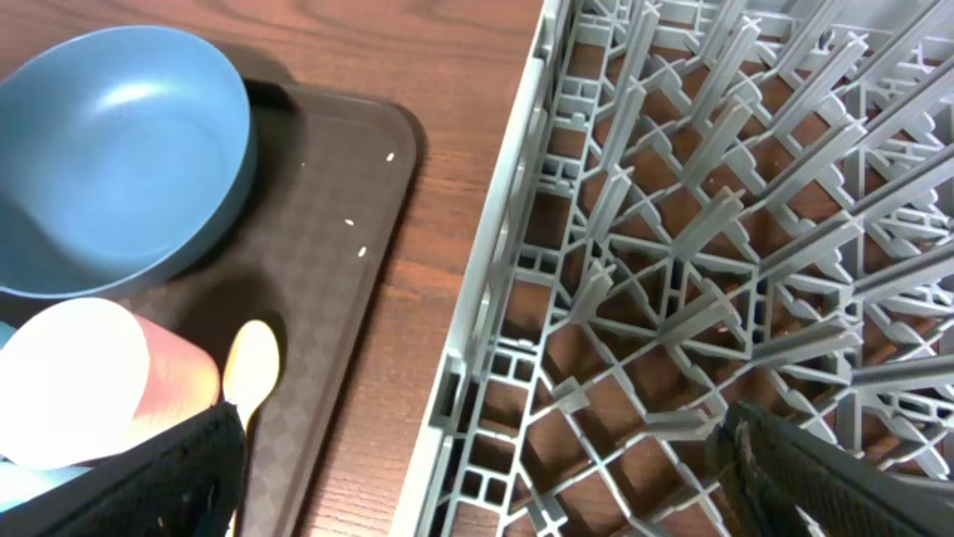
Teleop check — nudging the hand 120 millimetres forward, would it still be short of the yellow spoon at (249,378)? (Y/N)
Y.
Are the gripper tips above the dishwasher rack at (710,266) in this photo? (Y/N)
N.
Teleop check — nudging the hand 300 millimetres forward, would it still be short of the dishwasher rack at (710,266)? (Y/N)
N.
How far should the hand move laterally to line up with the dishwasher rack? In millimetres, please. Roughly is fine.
right: 145
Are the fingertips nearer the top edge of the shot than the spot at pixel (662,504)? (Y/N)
Y.
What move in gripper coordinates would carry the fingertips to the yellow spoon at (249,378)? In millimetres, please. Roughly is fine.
left: 137, down: 112 and forward: 166
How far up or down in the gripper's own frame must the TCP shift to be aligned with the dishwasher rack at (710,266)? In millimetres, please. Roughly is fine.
down: 51
